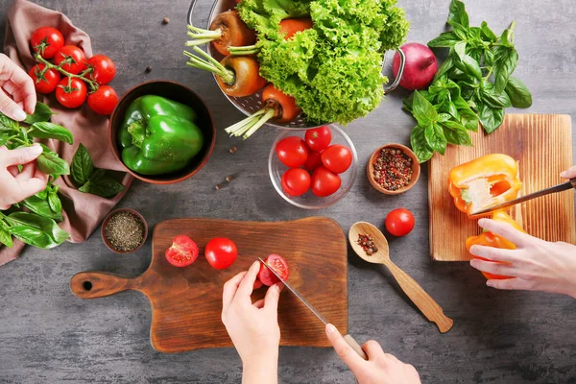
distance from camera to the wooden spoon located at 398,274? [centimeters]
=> The wooden spoon located at 398,274 sits 94 centimeters from the camera.
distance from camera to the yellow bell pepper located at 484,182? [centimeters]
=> The yellow bell pepper located at 484,182 sits 91 centimeters from the camera.
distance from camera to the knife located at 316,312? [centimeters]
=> The knife located at 316,312 sits 91 centimeters from the camera.
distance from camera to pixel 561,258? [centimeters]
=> Pixel 561,258 sits 86 centimeters from the camera.
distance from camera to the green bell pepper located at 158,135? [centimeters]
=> The green bell pepper located at 158,135 sits 83 centimeters from the camera.
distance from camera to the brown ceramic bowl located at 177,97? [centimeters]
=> The brown ceramic bowl located at 177,97 sits 91 centimeters from the camera.
